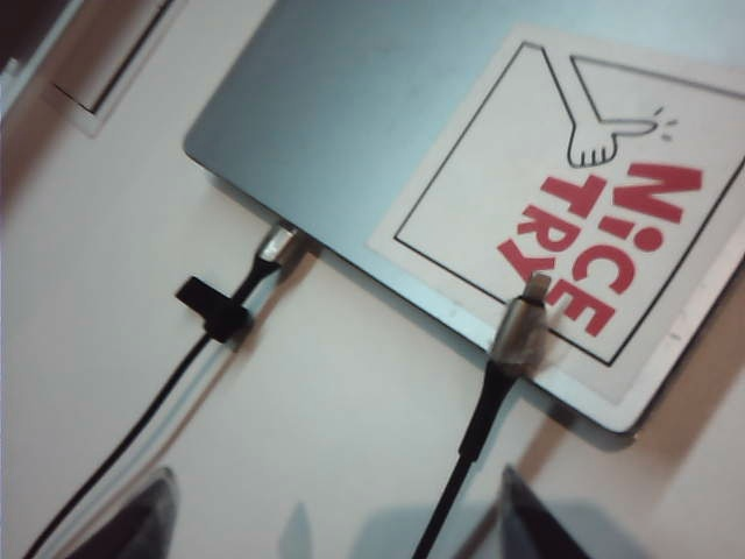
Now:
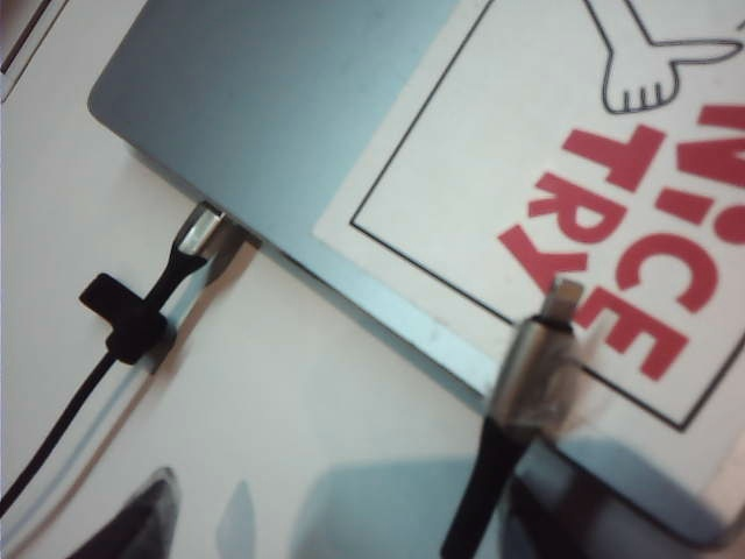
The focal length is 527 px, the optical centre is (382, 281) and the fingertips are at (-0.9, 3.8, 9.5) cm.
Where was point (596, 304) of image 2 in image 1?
[559, 290]
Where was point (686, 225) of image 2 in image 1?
[617, 239]
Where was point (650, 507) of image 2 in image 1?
[589, 413]
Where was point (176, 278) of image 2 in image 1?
[255, 280]
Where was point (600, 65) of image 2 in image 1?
[566, 134]
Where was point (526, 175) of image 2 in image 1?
[516, 206]
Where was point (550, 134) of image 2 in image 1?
[532, 179]
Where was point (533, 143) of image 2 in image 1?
[520, 185]
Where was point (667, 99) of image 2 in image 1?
[609, 158]
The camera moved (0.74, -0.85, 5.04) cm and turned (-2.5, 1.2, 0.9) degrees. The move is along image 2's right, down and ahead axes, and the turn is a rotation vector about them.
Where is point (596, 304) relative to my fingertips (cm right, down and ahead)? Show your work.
In image 1: (559, 290)
Lens distortion: small
Corrected for the turn = (559, 290) rotated by (2.5, -1.2, -0.9) degrees = (547, 264)
Disparity in x = 547 - 596 = -49 px
Pixels from centre = 547 - 382 = 165 px
Depth = (focal length * move right - pixels from centre * move ahead) / disparity = (527 * 0.74 - 165 * 5.04) / (-49) = (389.98 - 831.6) / (-49) = -441.62 / (-49) = 9.0 cm
Right of the camera = (x - centre x) * depth / focal length = (596 - 382) * 9.0 / 527 = 3.7 cm
Down from the camera = (y - centre y) * depth / focal length = (304 - 281) * 9.0 / 527 = 0.4 cm
Offset = (right, down, depth) - fingertips = (3.7, 0.4, 9.0) - (-0.9, 3.8, 9.5) = (4.6, -3.4, -0.5) cm
If I closed now, would that point be between the fingertips? no
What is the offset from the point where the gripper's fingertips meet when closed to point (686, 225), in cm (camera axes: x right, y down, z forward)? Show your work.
In image 1: (617, 239)
Lens distortion: small
Corrected for the turn = (617, 239) rotated by (2.5, -1.2, -0.9) degrees = (604, 213)
Disparity in x = 604 - 686 = -82 px
Pixels from centre = 604 - 382 = 222 px
Depth = (focal length * move right - pixels from centre * move ahead) / disparity = (527 * 0.74 - 222 * 5.04) / (-82) = (389.98 - 1118.88) / (-82) = -728.9 / (-82) = 8.9 cm
Right of the camera = (x - centre x) * depth / focal length = (686 - 382) * 8.9 / 527 = 5.1 cm
Down from the camera = (y - centre y) * depth / focal length = (225 - 281) * 8.9 / 527 = -0.9 cm
Offset = (right, down, depth) - fingertips = (5.1, -0.9, 8.9) - (-0.9, 3.8, 9.5) = (6.0, -4.7, -0.6) cm
If I closed now, would that point be between the fingertips? no
